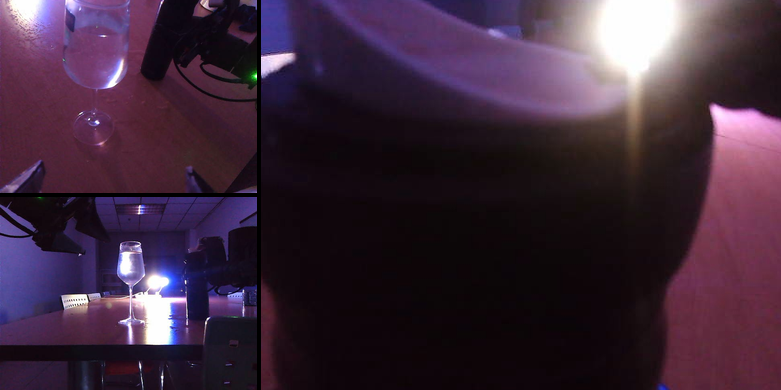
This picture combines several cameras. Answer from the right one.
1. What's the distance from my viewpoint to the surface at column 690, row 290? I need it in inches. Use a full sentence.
In camera coordinates, the surface at column 690, row 290 has a depth of 15.0 inches.
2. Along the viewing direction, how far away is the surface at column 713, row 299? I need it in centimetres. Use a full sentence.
The range from the camera to the surface at column 713, row 299 is 37.2 centimetres.
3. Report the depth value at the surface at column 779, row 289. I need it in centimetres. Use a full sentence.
The camera sees the surface at column 779, row 289 at a depth of 39.4 centimetres.
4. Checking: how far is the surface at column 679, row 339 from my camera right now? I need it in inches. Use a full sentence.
The surface at column 679, row 339 has a depth from the camera of 12.6 inches.
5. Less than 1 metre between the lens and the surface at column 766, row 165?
yes
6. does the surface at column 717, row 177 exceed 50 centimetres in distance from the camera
yes
